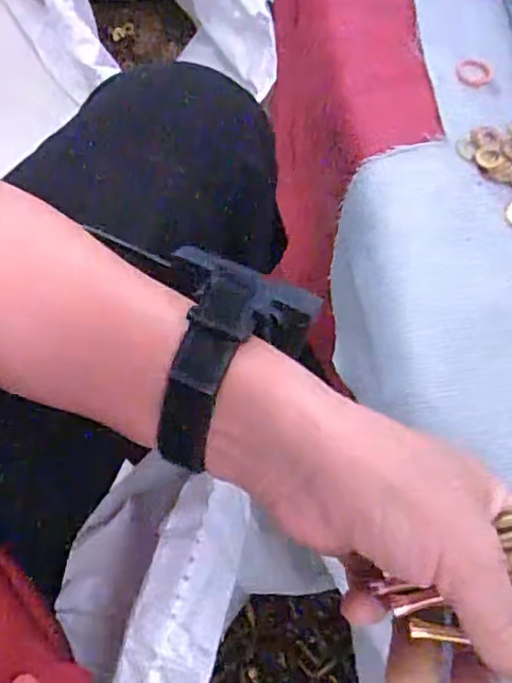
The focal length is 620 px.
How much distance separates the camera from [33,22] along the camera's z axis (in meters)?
0.84

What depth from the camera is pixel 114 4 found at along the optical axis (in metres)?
0.87

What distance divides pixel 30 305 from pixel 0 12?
0.82 metres

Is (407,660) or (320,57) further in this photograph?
(320,57)

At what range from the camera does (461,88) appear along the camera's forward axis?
0.36 metres

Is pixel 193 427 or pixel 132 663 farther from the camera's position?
pixel 132 663

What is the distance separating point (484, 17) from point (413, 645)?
0.34 metres

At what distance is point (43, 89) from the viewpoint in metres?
0.86

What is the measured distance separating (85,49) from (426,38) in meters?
0.40

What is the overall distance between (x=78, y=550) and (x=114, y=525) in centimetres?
2.5

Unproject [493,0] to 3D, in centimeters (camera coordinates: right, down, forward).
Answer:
(13.8, -19.8, 35.7)

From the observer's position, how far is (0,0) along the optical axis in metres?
0.87

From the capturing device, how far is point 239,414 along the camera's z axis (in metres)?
0.23

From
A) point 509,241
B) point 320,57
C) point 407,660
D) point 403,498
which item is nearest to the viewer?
point 403,498

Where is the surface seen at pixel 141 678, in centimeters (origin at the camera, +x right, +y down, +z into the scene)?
(-5.3, 15.6, 28.7)

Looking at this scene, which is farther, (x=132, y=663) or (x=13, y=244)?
(x=132, y=663)

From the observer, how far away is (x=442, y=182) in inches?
13.00

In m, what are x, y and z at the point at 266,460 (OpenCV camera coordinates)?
(0.004, 0.045, 0.235)

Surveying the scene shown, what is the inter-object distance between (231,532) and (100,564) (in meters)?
0.08

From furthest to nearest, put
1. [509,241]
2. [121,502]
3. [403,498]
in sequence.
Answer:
[121,502]
[509,241]
[403,498]

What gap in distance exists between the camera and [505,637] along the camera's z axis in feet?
0.72

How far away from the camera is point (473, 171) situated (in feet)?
1.10

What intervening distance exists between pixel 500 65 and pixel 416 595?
28.9 centimetres
